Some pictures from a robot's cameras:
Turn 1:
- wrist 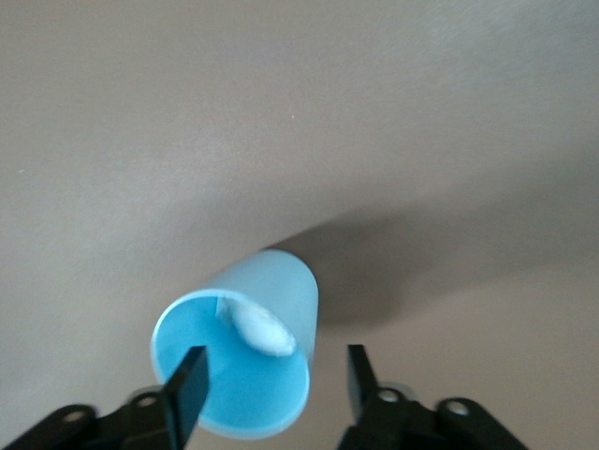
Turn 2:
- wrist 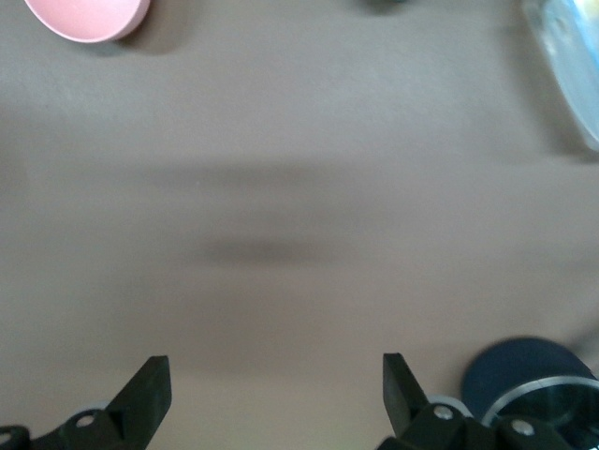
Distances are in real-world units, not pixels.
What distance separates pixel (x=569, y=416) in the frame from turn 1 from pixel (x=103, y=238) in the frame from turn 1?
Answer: 32.5 cm
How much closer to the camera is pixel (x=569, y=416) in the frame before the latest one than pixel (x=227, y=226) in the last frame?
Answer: 23.8 cm
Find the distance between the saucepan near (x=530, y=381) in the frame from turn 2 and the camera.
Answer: 40.0 cm
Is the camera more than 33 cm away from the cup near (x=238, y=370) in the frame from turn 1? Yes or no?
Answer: no
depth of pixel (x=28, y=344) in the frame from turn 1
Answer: 29.7 cm
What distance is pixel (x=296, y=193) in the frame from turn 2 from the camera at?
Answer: 44.2 cm
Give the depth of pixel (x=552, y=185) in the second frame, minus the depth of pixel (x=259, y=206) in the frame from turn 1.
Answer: 19.1 cm
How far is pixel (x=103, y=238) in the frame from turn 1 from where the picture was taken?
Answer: 25.1 cm
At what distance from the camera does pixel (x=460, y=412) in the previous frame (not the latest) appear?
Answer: 10.1 cm
